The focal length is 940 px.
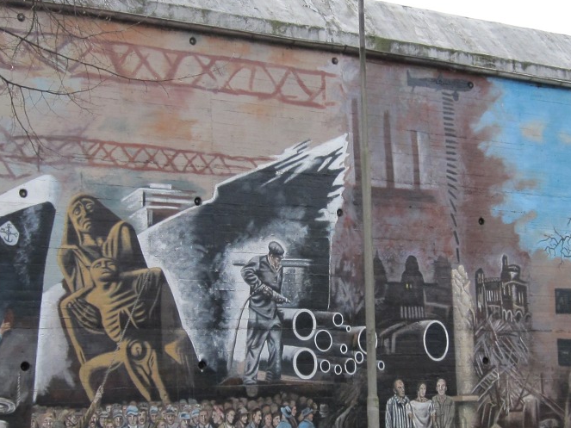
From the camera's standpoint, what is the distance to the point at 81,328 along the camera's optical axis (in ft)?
45.7

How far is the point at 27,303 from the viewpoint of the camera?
1364cm

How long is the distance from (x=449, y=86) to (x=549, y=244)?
372cm

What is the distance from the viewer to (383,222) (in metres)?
16.6

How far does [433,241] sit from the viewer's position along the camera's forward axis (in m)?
17.1

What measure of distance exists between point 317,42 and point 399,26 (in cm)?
264

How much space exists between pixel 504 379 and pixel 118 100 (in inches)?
342

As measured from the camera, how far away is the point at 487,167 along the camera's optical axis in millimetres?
17955

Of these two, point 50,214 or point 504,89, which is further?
point 504,89

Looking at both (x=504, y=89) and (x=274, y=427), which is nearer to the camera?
(x=274, y=427)

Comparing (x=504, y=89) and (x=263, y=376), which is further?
(x=504, y=89)

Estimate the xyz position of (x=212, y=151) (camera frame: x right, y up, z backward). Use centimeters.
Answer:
(-119, 100, -1535)

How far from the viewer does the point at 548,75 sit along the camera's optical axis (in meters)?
19.0

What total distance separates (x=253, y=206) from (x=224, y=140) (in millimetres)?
1169

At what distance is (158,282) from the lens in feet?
47.8

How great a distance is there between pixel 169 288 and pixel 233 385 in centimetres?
186

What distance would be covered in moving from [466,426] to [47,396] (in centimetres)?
764

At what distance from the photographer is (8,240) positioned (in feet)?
44.8

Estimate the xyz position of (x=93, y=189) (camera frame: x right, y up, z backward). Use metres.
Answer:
(-2.91, 0.37, -14.33)

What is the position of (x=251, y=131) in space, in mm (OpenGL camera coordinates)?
(-558, 1369, -15768)

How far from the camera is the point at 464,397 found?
667 inches
